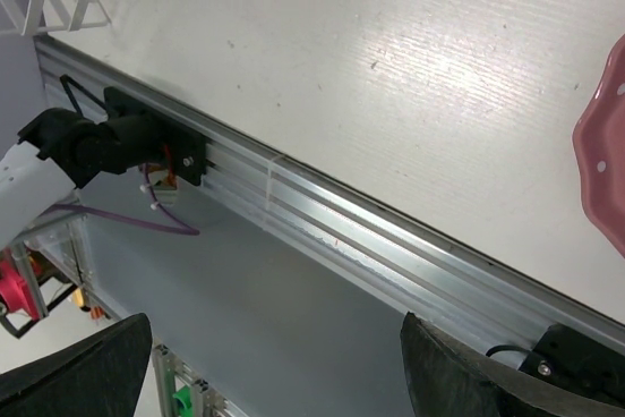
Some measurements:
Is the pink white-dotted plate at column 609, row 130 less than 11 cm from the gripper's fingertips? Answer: no
